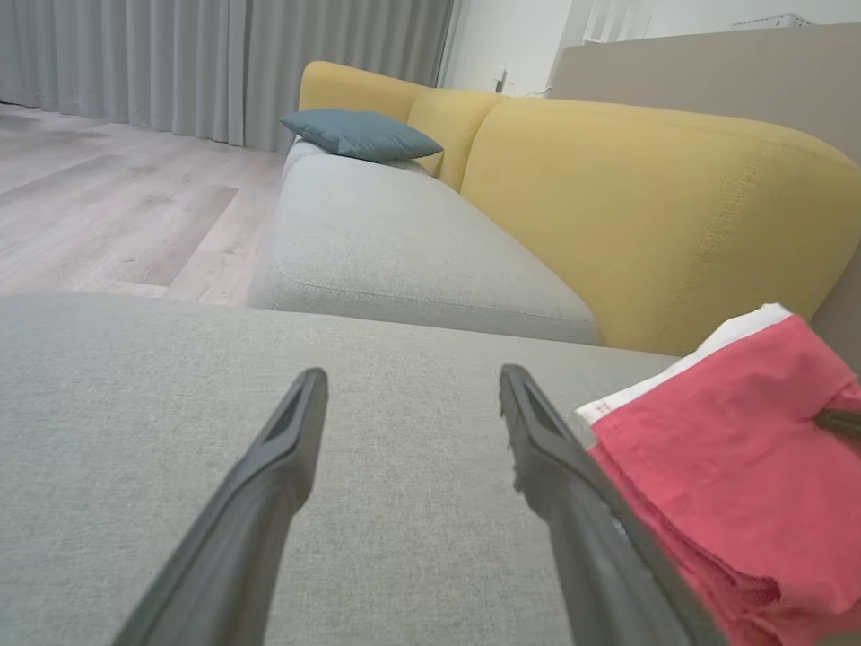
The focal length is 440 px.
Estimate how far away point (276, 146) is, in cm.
340.6
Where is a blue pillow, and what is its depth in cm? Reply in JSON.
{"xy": [360, 135], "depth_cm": 156.1}
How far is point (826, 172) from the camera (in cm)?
58.9
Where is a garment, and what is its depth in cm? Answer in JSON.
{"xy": [751, 484], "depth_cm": 25.7}
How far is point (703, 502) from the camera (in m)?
0.259
